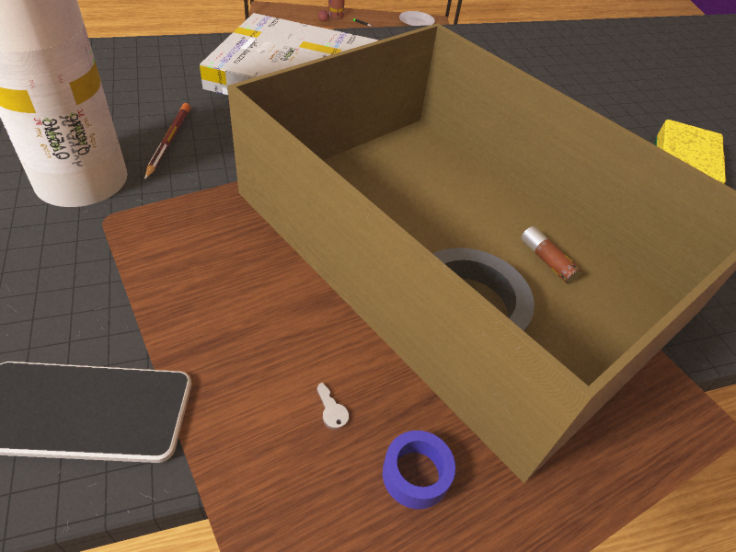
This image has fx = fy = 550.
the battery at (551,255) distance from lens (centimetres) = 51.7
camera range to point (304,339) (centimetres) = 45.0
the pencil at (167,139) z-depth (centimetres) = 60.1
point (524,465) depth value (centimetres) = 37.5
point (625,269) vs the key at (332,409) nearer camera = key at (332,409)
